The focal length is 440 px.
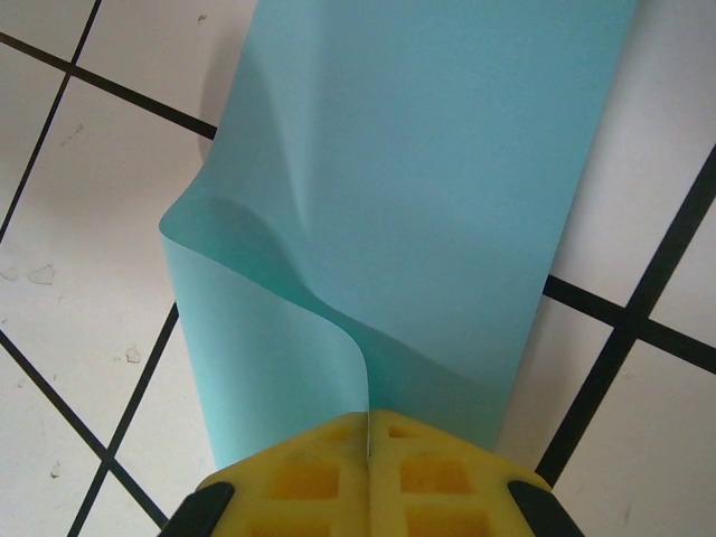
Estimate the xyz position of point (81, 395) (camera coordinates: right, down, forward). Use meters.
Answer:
(-0.088, 0.039, 0.139)

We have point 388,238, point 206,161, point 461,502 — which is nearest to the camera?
point 461,502

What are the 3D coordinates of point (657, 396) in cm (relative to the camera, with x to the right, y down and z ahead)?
(5.2, 2.1, 7.5)

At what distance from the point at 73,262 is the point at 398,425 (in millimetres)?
129

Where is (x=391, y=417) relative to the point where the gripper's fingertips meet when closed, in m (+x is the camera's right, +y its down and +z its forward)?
(0.004, -0.007, -0.008)

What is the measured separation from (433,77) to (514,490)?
0.09 meters

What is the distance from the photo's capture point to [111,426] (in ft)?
0.43

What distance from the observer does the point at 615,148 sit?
83 mm

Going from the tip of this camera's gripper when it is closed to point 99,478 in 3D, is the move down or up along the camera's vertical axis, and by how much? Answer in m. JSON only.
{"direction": "down", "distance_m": 0.027}

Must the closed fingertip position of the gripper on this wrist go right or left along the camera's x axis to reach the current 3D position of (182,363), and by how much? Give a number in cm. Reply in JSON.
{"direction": "left", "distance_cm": 5.1}

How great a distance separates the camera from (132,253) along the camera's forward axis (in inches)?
5.41

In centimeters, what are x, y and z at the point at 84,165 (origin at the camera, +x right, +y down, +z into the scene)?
(-9.6, -3.8, 15.4)

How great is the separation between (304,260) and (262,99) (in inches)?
1.95

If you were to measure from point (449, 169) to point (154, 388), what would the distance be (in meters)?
0.10

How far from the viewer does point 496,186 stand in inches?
3.62

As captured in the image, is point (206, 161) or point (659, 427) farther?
point (206, 161)

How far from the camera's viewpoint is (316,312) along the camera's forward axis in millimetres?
104

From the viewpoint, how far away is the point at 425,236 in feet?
0.32

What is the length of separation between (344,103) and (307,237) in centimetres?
3.5

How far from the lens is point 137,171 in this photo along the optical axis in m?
0.14

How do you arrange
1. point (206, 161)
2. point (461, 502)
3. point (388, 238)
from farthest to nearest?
point (206, 161)
point (388, 238)
point (461, 502)

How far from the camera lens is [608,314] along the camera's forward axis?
80 millimetres

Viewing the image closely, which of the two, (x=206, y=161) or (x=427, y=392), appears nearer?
(x=427, y=392)

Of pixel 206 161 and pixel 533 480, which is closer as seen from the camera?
pixel 533 480

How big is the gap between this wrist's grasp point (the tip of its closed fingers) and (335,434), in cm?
1.6

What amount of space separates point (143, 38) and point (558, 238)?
0.15 meters

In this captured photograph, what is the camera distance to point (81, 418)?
138 mm
